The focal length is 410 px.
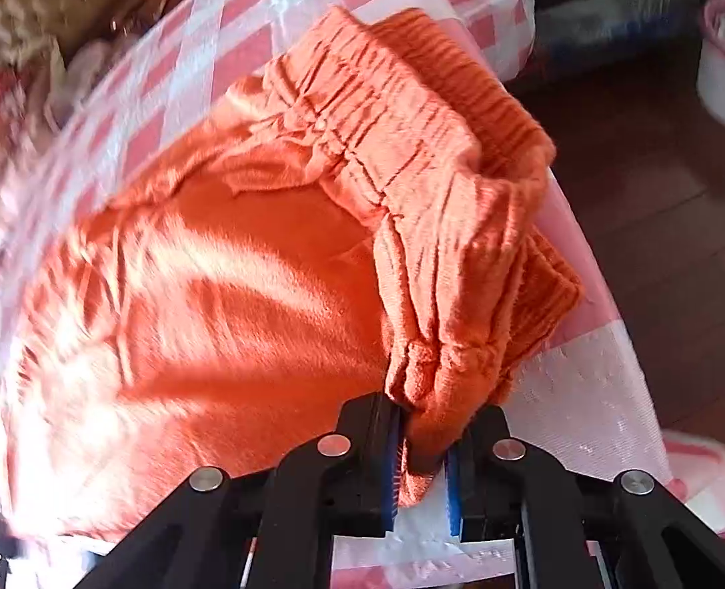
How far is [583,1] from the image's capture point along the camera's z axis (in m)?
0.496

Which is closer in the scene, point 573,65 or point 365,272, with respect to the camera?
point 365,272

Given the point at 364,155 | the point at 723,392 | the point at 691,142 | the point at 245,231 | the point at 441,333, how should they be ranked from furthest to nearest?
the point at 691,142
the point at 723,392
the point at 245,231
the point at 364,155
the point at 441,333

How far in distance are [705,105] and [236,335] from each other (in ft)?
3.126

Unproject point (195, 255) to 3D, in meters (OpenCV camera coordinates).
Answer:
(-0.079, -0.017, 0.183)

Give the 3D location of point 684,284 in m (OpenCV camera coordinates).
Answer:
(0.552, -0.009, 0.560)

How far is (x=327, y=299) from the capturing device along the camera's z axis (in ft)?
0.474

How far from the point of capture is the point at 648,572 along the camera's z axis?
0.041 m

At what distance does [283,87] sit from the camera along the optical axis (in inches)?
6.42

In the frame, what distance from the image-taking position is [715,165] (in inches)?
21.88

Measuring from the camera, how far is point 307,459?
76 mm

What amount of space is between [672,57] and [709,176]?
12.87 inches

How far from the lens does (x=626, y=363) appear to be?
0.110 metres

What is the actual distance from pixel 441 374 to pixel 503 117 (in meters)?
0.078

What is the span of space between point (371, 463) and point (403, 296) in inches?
1.64

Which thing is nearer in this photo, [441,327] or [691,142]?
[441,327]

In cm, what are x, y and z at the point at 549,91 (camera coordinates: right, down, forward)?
(39.7, -44.6, 75.9)

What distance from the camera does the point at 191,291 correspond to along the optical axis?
0.596 feet

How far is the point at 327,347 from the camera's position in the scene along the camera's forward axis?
0.468 feet

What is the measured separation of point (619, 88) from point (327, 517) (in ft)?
3.132

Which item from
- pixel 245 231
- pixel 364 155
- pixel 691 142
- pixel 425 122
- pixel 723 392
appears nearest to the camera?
pixel 425 122

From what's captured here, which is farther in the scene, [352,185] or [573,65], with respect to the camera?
[573,65]

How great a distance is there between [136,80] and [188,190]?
30.5 centimetres
